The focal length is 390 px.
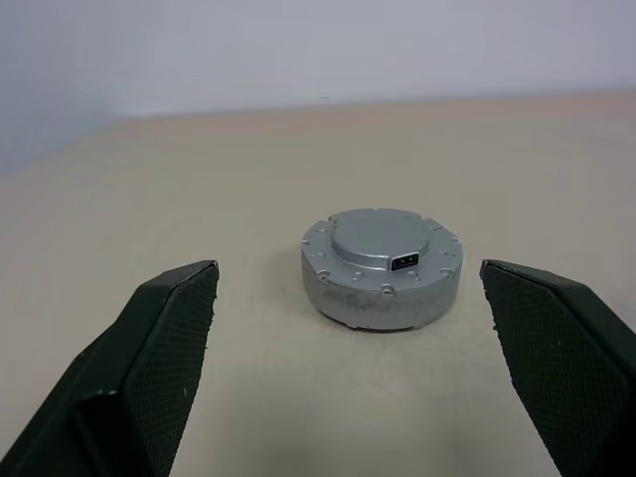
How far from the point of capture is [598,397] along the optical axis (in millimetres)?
62

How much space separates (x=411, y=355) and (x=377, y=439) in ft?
0.181

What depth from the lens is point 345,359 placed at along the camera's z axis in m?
0.189

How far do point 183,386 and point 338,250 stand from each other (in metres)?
0.140

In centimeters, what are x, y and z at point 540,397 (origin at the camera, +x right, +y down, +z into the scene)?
(4.4, 3.1, 7.6)

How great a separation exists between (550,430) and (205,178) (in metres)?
0.380

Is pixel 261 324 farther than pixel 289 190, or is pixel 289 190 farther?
pixel 289 190

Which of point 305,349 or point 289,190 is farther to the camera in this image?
point 289,190

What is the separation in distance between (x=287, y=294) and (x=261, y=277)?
2.4 centimetres

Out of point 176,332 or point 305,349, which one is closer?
point 176,332

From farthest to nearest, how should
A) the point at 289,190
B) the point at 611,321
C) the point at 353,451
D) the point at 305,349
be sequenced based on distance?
1. the point at 289,190
2. the point at 305,349
3. the point at 353,451
4. the point at 611,321

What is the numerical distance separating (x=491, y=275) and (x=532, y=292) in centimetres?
1.8

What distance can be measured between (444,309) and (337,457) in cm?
10.3

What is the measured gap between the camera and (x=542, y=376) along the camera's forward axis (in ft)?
0.249

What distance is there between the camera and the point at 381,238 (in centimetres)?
21.0

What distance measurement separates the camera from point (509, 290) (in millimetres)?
89

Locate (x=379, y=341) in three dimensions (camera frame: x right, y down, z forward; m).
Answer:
(0.031, 0.051, 0.198)

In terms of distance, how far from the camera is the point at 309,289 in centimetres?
21.9

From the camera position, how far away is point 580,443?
6.6 centimetres

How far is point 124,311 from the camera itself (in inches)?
2.72

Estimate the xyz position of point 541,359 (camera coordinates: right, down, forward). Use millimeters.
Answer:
(44, 24, 76)

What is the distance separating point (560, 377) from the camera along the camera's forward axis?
0.231 feet

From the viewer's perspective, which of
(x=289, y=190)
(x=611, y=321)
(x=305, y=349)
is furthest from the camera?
(x=289, y=190)
